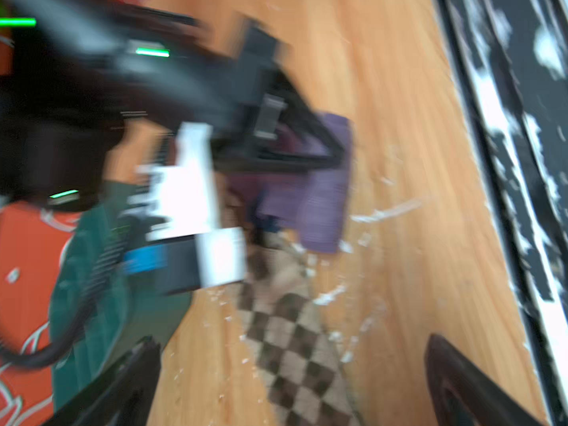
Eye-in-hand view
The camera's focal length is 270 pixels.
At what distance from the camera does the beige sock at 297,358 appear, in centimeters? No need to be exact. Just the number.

23

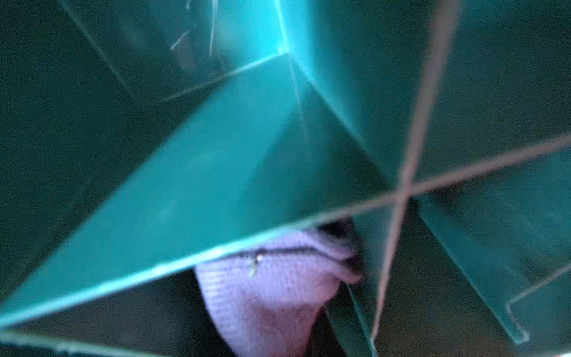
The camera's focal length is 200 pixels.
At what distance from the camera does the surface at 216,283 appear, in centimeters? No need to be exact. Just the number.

5

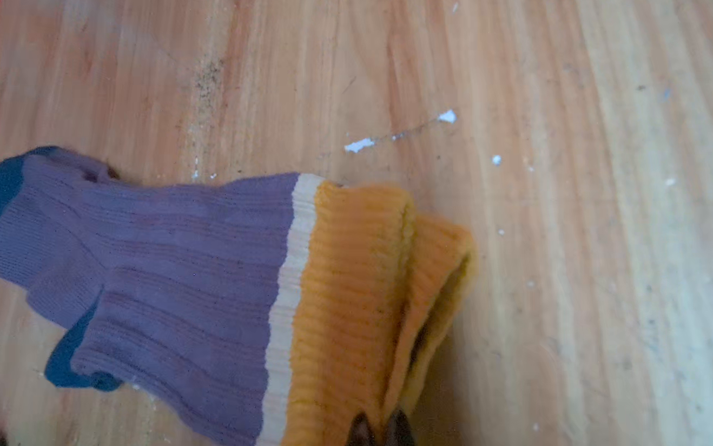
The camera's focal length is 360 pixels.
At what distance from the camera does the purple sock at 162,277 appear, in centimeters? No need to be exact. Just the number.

16

